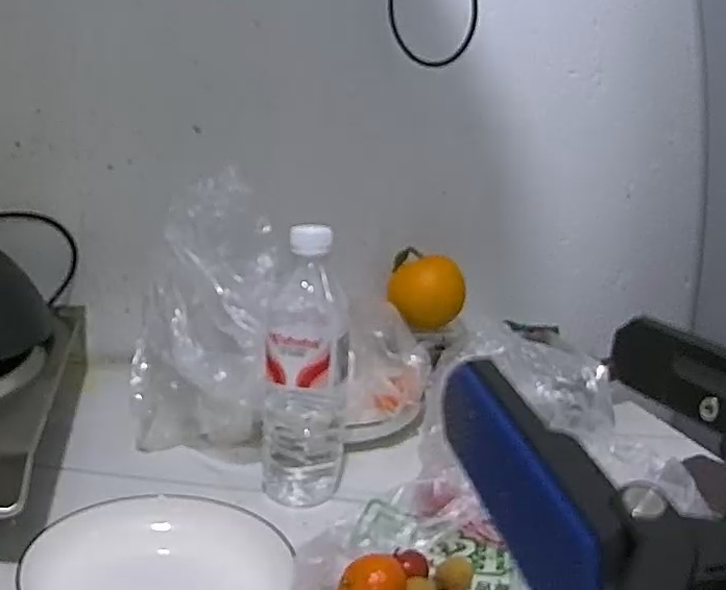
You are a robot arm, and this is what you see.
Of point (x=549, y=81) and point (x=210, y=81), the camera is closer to point (x=210, y=81).
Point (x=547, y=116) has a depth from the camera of 34.3 inches.
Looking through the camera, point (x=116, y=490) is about 19.6 inches away.
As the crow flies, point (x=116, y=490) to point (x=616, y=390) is 22.6 inches.
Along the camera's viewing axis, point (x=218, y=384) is 20.6 inches out.
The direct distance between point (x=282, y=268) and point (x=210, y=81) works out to 10.5 inches.
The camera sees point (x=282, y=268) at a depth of 25.5 inches.
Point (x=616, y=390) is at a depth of 29.3 inches.
